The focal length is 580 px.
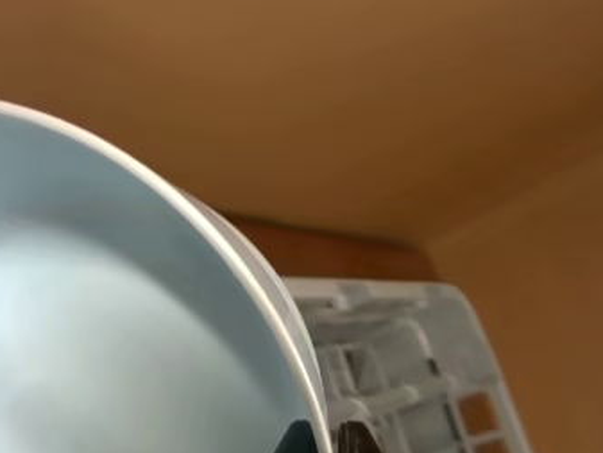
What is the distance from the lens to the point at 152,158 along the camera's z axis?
1.057 feet

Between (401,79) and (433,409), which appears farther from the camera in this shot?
(433,409)

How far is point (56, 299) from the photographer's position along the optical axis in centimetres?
12.4

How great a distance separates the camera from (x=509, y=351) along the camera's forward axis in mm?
582

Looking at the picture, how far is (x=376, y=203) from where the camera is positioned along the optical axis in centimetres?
48.8

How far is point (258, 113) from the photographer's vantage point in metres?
0.314

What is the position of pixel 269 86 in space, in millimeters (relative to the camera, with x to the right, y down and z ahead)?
(-16, -70, 296)

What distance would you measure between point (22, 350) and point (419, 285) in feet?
0.911

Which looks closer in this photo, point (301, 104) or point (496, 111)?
point (301, 104)

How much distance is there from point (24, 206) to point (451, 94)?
301mm

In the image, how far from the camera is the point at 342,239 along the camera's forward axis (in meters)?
0.533

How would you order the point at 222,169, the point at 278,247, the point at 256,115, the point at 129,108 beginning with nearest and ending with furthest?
the point at 129,108, the point at 256,115, the point at 222,169, the point at 278,247

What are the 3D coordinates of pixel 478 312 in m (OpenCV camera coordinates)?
(0.188, 0.091, 0.606)

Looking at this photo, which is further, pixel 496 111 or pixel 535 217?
pixel 535 217

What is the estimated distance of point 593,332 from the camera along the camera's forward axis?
0.536m

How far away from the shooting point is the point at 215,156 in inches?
13.34

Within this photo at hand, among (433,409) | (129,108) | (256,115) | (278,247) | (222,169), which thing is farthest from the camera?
(278,247)

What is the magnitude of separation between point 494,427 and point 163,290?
1.086 feet

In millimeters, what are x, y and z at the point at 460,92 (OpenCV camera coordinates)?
(101, -85, 365)

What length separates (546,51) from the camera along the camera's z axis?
35.3 centimetres

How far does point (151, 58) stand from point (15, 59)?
0.052 meters

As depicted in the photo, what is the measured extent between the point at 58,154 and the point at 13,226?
1.12 inches

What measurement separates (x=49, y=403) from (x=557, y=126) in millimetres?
447
